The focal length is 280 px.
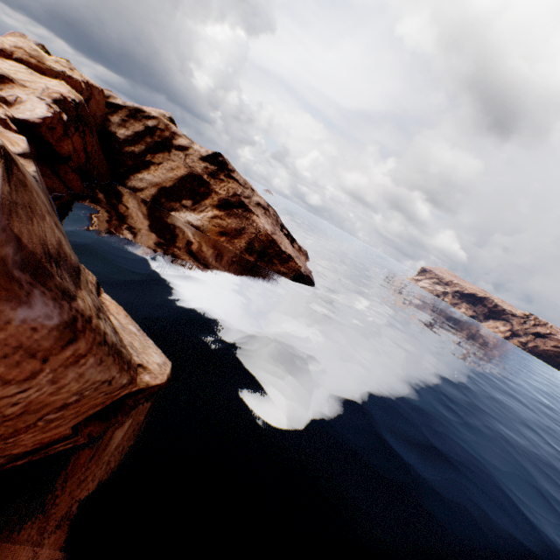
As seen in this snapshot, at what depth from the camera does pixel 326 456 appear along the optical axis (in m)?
12.9

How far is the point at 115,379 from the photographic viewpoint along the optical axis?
5617mm

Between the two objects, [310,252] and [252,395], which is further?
[310,252]

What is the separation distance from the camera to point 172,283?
20.2 m

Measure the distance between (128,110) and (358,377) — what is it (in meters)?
43.0

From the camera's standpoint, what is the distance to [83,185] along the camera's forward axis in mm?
27031

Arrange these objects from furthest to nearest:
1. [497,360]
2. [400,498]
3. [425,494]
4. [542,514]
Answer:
[497,360]
[542,514]
[425,494]
[400,498]

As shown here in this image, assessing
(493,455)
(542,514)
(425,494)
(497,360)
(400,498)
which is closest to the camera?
(400,498)

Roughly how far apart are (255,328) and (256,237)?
59.4ft

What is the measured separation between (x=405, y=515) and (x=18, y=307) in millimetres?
15787

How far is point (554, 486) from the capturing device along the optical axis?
21.8 metres

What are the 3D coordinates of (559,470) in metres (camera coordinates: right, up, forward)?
(24.88, -16.94, 24.92)

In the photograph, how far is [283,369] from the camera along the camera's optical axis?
1742cm

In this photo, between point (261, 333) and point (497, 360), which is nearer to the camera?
point (261, 333)

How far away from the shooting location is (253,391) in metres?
14.4

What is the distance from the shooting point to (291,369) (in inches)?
705

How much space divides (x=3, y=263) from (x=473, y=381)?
46196mm

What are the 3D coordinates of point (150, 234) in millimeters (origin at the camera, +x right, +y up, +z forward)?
(-12200, 4343, 26469)

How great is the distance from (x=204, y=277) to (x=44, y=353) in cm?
1981

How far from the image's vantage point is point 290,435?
509 inches

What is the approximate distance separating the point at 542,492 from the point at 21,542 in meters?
29.6

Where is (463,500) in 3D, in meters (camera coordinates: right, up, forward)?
(9.76, -11.77, 14.91)

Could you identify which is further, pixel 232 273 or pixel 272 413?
pixel 232 273
